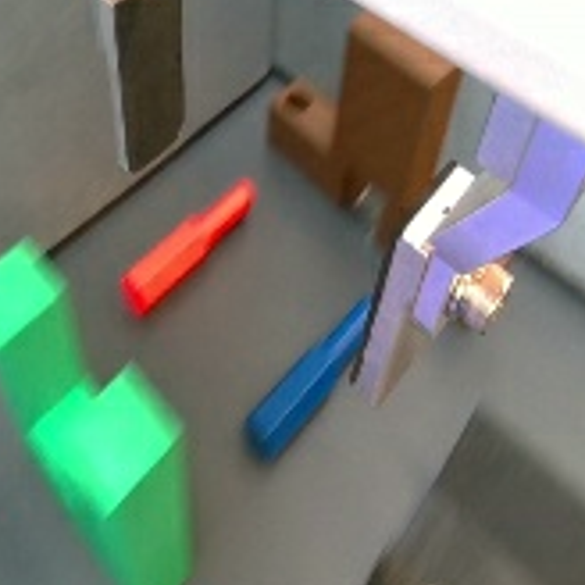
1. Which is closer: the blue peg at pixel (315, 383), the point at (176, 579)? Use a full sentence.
Of the blue peg at pixel (315, 383) and the point at (176, 579), the camera is closer to the point at (176, 579).
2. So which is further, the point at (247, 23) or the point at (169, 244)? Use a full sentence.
Comparing how far the point at (247, 23) and the point at (169, 244) are from the camera, the farther is the point at (247, 23).
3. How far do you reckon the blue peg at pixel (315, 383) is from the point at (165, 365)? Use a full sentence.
The Euclidean distance from the blue peg at pixel (315, 383) to the point at (165, 365) measures 0.088 m.
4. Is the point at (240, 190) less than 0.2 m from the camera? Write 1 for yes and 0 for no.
0
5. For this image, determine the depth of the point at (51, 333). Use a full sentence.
From where the picture was taken, the point at (51, 333) is about 0.219 m away.
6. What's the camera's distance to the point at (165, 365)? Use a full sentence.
The z-distance from the camera to the point at (165, 365) is 0.321 m.
